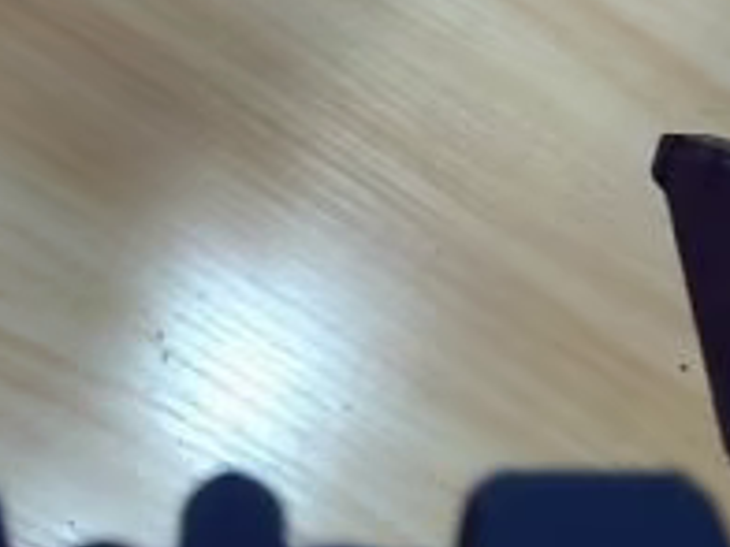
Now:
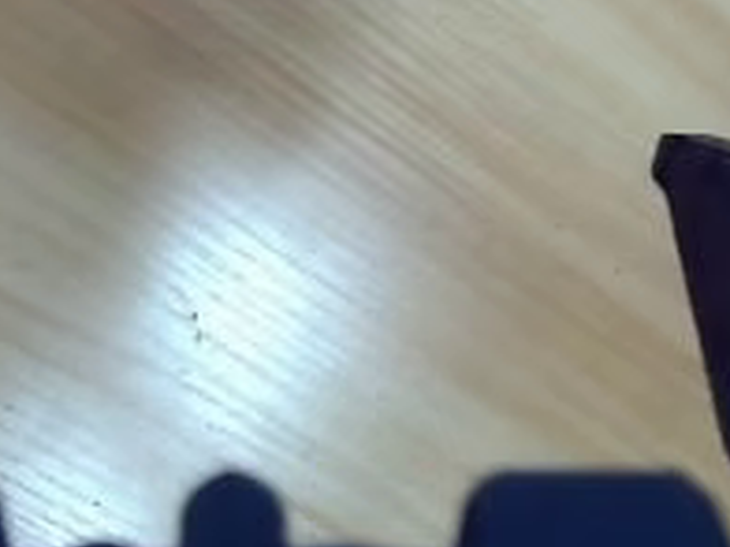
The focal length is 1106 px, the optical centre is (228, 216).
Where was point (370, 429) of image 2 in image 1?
[339, 441]
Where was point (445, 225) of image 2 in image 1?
[399, 240]
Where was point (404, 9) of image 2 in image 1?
[349, 37]
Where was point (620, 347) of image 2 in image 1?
[575, 352]
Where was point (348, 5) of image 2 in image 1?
[297, 36]
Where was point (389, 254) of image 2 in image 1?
[348, 270]
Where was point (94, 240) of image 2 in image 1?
[65, 267]
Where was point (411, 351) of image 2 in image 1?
[374, 363]
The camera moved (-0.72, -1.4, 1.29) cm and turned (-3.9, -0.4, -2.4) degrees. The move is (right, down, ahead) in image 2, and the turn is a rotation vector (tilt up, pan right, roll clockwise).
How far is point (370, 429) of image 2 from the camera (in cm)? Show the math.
Match in image 1: (339, 441)
Lens distortion: small
With the camera's turn undone = (339, 441) rotated by (3.9, 0.4, 2.4) degrees = (338, 368)
Disparity in y = 368 − 429 = -61 px
Pixels from centre = 368 − 216 = 152 px
Depth = (focal length × move down − pixels from centre × move ahead) ÷ disparity = (1106 × (-1.4) − 152 × 1.29) ÷ (-61) = (-1548.4 − 196.08) ÷ (-61) = -1744.48 ÷ (-61) = 28.6 cm
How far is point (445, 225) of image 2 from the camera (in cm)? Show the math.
Match in image 1: (399, 240)
Lens distortion: small
With the camera's turn undone = (399, 240) rotated by (3.9, 0.4, 2.4) degrees = (407, 172)
Disparity in y = 172 − 225 = -53 px
Pixels from centre = 172 − 216 = -44 px
Depth = (focal length × move down − pixels from centre × move ahead) ÷ disparity = (1106 × (-1.4) − (-44) × 1.29) ÷ (-53) = (-1548.4 − (-56.76)) ÷ (-53) = -1491.64 ÷ (-53) = 28.1 cm
